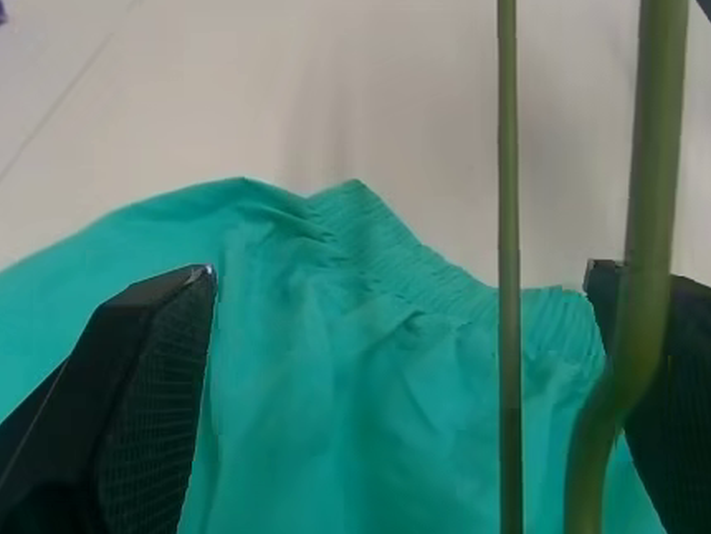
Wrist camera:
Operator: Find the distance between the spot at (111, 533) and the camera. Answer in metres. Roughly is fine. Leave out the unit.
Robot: 0.06
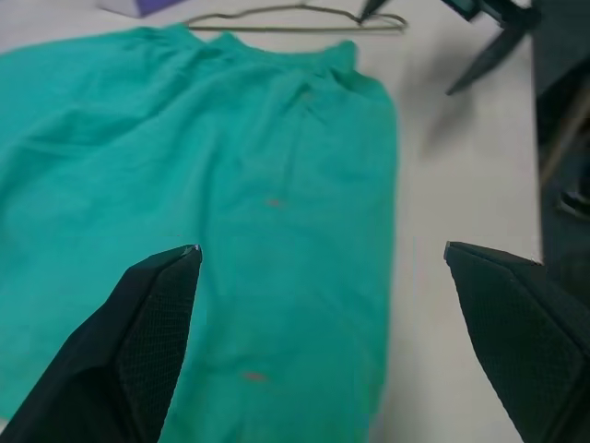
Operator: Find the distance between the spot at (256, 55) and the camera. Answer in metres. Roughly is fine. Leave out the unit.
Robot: 0.35
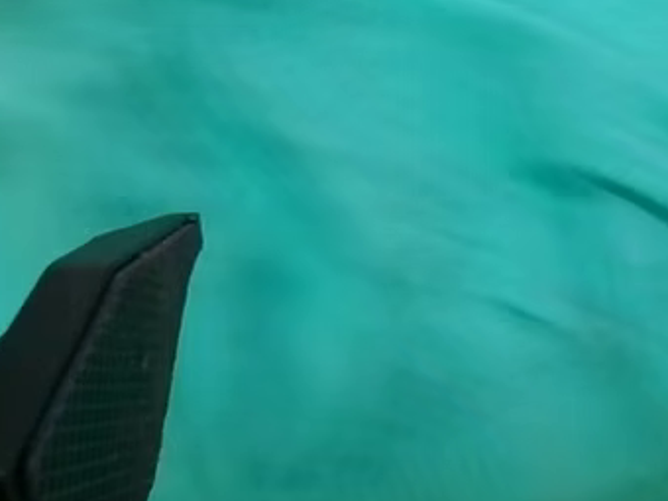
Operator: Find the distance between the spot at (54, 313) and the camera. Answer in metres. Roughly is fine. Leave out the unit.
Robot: 0.07
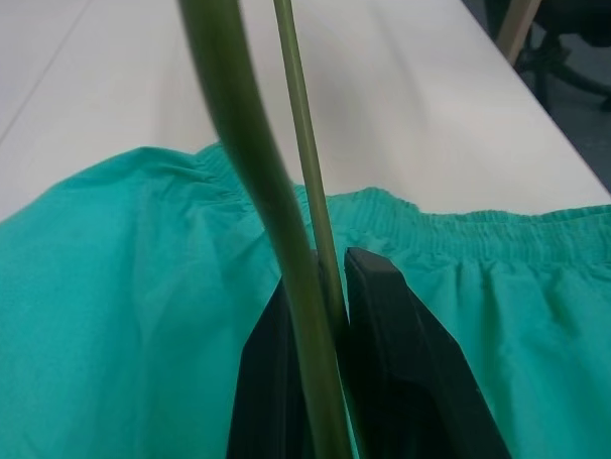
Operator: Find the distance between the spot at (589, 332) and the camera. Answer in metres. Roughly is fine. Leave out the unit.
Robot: 0.15
